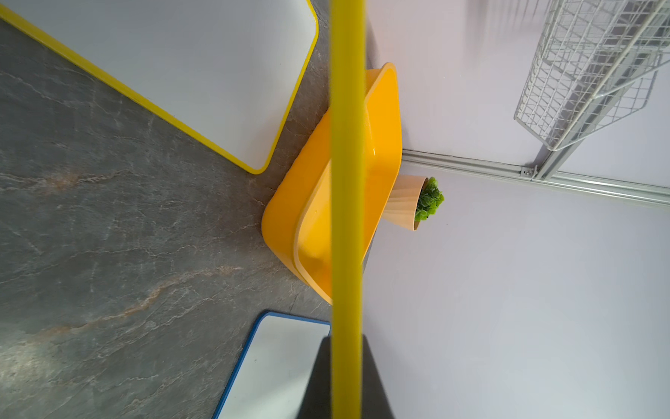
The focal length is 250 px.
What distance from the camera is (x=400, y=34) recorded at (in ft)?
1.46

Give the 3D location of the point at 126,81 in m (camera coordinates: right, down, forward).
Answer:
(-0.146, -0.084, 0.178)

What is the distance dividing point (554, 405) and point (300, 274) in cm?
73.8

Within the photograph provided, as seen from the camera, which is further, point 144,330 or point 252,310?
point 252,310

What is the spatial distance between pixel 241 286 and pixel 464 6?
485mm

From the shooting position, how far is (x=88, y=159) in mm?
172

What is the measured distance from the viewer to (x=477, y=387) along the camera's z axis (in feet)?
2.20

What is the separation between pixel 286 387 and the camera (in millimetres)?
490

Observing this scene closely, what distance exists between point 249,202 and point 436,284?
0.64 m

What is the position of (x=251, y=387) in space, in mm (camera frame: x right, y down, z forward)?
(-127, 251, 388)

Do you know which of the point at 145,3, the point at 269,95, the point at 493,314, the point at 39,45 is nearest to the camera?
the point at 39,45

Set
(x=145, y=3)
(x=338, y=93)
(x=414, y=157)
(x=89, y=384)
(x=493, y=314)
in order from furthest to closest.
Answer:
(x=414, y=157), (x=493, y=314), (x=89, y=384), (x=145, y=3), (x=338, y=93)

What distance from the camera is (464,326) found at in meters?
0.71

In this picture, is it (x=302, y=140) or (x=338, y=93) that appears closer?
(x=338, y=93)

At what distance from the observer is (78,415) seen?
0.659ft

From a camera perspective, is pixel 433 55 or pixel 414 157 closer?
pixel 433 55

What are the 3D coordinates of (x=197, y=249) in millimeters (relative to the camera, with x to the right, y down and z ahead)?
(-139, 37, 258)

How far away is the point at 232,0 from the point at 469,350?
2.782 feet

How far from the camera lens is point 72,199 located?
0.17m

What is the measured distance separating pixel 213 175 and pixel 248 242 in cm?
9.6

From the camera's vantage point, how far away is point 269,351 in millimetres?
409

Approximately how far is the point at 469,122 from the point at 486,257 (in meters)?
0.36

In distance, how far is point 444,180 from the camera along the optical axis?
805 mm
